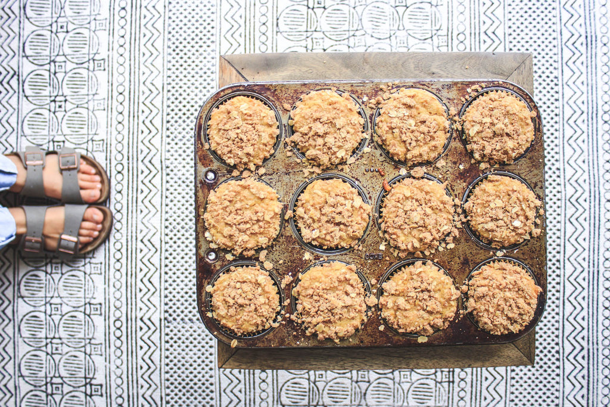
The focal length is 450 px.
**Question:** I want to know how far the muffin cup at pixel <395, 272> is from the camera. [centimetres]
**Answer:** ~47.7cm

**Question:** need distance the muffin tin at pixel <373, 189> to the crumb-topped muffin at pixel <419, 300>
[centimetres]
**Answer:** ~12.2cm

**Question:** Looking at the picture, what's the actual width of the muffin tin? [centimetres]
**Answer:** ~36.2cm

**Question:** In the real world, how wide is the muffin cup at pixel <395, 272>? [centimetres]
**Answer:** ~8.4cm

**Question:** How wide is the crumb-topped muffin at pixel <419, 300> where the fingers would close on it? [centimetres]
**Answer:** ~8.2cm

